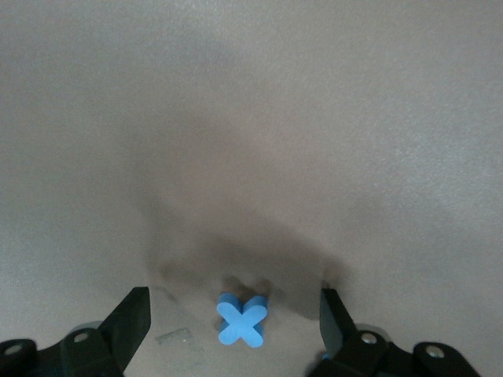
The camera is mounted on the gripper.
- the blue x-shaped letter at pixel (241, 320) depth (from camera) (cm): 14
